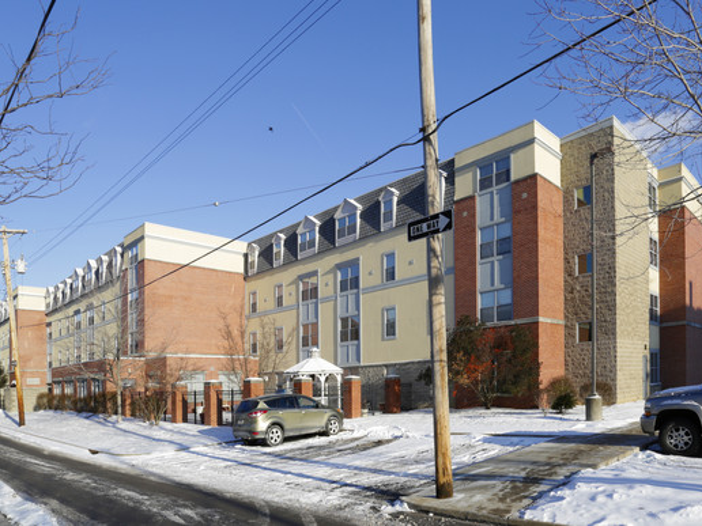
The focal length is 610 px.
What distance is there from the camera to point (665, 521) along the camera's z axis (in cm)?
792

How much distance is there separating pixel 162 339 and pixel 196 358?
3130mm

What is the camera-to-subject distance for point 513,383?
26.9 metres

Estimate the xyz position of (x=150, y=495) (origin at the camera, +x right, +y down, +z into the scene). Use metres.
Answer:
(-3.94, 4.58, 12.14)

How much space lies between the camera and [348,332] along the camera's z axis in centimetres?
4030

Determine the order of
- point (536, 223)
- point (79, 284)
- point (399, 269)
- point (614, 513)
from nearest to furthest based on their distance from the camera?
1. point (614, 513)
2. point (536, 223)
3. point (399, 269)
4. point (79, 284)

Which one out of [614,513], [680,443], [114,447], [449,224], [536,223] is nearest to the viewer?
[614,513]

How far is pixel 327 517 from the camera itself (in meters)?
9.56

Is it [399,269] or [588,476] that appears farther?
[399,269]

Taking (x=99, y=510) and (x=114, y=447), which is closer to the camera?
(x=99, y=510)

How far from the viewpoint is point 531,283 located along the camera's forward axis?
93.2ft

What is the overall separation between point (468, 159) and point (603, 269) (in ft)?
28.8

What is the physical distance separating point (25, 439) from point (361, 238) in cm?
2165

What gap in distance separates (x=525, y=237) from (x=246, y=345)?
28762 mm

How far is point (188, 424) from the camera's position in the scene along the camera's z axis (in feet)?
95.6

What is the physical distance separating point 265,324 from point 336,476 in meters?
35.6

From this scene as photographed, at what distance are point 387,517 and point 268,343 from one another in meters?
38.6

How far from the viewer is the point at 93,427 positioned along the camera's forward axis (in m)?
32.2

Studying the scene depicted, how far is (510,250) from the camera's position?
29.7 metres

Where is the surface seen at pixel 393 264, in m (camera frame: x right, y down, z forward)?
(2.61, 0.08, 37.14)

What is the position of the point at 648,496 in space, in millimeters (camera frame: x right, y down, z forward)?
(4433, 3489, 9023)

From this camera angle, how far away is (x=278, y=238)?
161ft

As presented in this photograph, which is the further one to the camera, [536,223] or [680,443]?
[536,223]
